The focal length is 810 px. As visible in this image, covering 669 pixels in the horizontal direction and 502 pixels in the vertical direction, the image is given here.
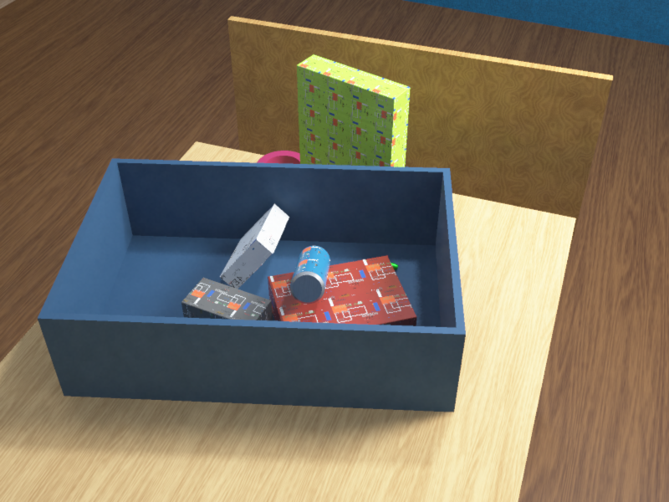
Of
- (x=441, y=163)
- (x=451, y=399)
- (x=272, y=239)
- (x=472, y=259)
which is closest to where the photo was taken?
(x=451, y=399)

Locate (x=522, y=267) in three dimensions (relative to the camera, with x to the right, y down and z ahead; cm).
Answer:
(34.2, 3.0, 146.9)

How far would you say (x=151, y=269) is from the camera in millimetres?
1461

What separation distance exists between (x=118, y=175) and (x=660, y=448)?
1.64 metres

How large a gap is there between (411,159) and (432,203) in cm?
47.1

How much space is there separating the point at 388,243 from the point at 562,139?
1.647ft

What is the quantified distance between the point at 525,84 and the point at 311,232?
571mm

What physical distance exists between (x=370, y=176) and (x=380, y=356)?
39.0 centimetres

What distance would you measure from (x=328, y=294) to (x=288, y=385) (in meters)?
0.18

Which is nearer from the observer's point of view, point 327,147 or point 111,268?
point 111,268

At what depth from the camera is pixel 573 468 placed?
216.2 centimetres

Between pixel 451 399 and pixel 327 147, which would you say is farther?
pixel 327 147

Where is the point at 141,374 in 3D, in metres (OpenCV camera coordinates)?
(-0.287, 0.184, 1.201)

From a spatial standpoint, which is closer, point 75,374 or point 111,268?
point 75,374

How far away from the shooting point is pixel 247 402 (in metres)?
1.23

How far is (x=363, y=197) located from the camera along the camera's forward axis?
1.45m

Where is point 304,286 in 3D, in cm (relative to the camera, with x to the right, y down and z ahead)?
(-4.5, 5.4, 122.3)

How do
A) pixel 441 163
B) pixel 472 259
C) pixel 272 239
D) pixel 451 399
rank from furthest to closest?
pixel 441 163 > pixel 472 259 > pixel 272 239 > pixel 451 399

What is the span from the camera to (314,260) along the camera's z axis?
127.0 cm

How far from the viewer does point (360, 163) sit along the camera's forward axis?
149.7cm

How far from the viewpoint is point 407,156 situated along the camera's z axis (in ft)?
6.23

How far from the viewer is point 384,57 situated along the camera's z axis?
5.770ft

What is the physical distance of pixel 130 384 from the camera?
1217mm
